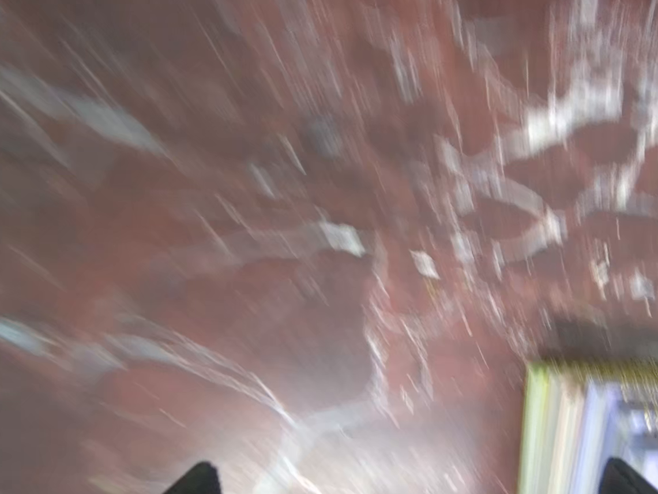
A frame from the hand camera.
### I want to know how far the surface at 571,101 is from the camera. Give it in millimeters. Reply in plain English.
Its depth is about 274 mm.

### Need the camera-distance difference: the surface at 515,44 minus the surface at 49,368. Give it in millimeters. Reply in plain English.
Depth difference is 51 mm.

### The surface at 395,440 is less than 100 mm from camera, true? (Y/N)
N

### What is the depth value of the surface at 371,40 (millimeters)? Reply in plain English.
About 259 mm.

